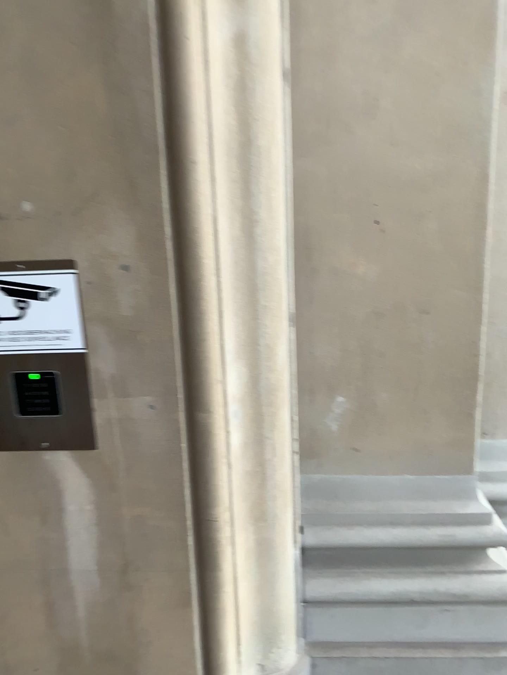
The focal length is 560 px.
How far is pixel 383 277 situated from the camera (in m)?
1.29

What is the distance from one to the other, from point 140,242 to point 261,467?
55 centimetres

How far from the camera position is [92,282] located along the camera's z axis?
965 millimetres

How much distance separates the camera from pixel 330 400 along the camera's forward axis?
1373 mm

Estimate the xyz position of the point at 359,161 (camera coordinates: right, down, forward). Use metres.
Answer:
(0.23, -0.37, 1.24)

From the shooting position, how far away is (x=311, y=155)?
4.07ft

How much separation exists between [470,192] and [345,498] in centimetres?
79

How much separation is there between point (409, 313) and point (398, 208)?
0.24 meters

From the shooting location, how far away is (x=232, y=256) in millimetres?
1071

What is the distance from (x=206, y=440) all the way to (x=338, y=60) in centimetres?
83

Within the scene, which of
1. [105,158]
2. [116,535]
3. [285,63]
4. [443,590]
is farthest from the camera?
[443,590]

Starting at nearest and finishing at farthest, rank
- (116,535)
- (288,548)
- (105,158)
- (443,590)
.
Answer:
1. (105,158)
2. (116,535)
3. (288,548)
4. (443,590)

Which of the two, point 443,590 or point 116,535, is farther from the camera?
point 443,590

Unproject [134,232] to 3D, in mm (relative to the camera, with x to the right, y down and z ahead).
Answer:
(-197, -164, 940)

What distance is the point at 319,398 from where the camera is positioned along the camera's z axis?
1372 millimetres

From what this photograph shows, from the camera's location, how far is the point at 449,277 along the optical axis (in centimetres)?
128

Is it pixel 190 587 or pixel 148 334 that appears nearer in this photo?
pixel 148 334

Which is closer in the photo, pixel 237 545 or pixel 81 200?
pixel 81 200

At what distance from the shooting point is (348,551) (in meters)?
1.41

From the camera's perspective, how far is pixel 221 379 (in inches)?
41.6

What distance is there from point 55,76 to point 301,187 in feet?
1.85

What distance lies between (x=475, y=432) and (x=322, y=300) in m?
0.59

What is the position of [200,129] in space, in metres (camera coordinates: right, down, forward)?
(-0.08, -0.33, 0.92)
